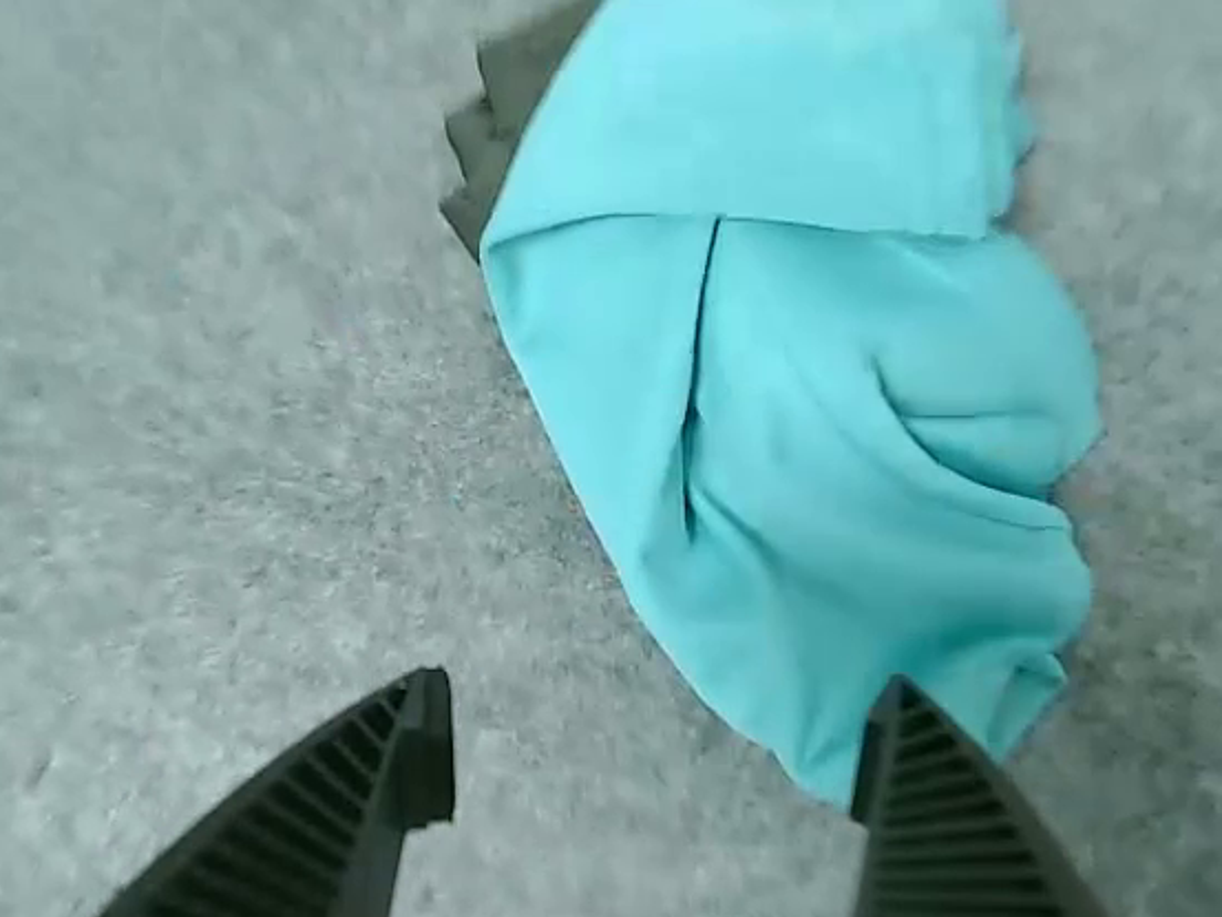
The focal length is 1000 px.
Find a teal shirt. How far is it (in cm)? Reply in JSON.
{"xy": [805, 356], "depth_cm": 24.2}
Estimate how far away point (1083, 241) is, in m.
0.291
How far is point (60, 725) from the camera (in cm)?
30.2
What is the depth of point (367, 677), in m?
0.293
